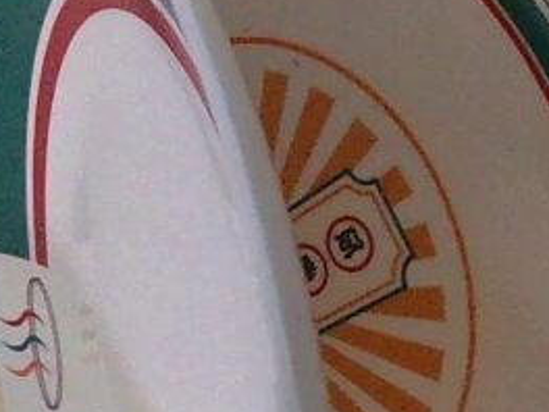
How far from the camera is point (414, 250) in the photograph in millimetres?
154

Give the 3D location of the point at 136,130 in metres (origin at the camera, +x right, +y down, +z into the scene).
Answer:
(-0.025, -0.014, 0.153)

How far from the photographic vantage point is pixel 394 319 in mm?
159

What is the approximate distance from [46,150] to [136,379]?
55mm

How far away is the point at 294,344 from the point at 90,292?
0.13m

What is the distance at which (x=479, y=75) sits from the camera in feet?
0.44

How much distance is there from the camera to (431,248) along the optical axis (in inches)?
5.96

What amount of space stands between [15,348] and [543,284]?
0.14 meters

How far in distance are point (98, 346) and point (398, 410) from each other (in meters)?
0.07

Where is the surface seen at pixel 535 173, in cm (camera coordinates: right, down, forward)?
(4.2, -0.5, 13.0)

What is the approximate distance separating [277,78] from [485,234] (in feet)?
0.18

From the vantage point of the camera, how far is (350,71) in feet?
0.52

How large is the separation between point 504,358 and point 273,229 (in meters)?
0.08

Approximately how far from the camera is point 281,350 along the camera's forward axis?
7.3 centimetres

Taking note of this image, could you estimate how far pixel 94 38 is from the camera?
0.499ft

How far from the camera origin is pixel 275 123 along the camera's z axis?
17.1 cm

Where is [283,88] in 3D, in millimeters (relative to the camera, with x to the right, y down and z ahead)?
(2, -24, 169)

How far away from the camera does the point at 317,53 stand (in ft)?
0.53
